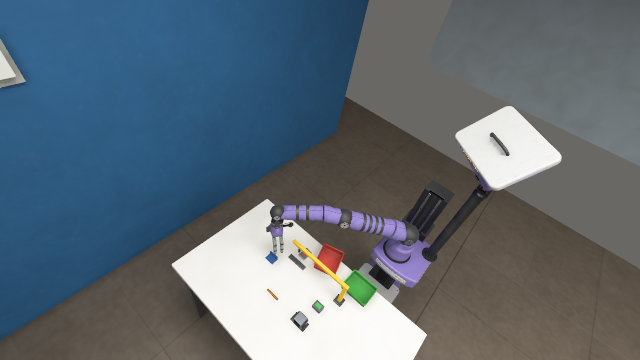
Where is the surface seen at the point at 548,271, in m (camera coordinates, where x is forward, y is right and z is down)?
(2.921, 2.225, 0.891)

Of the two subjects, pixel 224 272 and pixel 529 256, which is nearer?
pixel 224 272

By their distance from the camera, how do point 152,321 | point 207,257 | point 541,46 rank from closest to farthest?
point 207,257, point 152,321, point 541,46

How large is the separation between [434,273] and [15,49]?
3.03 metres

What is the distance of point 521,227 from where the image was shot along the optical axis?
10.724 feet

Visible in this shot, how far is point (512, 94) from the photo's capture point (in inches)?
203.67

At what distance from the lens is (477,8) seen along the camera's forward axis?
16.109 feet

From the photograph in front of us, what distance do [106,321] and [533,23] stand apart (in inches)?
247.04

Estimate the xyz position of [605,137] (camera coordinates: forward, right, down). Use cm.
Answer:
(463.8, 441.4, -65.7)

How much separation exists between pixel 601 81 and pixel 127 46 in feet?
19.23

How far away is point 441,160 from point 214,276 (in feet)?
10.45

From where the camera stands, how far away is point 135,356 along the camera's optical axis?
193.7cm

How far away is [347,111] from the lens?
4.29 m

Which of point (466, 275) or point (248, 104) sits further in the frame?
point (466, 275)

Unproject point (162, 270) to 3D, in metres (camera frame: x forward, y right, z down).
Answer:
(2.340, -1.229, 0.706)

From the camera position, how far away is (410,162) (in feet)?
12.24

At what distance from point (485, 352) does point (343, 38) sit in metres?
2.92

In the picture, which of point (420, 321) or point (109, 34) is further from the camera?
point (420, 321)

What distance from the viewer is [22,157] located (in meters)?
1.42

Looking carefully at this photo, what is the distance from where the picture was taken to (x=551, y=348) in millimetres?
2404

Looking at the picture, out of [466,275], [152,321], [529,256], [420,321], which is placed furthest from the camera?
[529,256]

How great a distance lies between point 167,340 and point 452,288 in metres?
2.28

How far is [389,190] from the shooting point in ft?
10.95
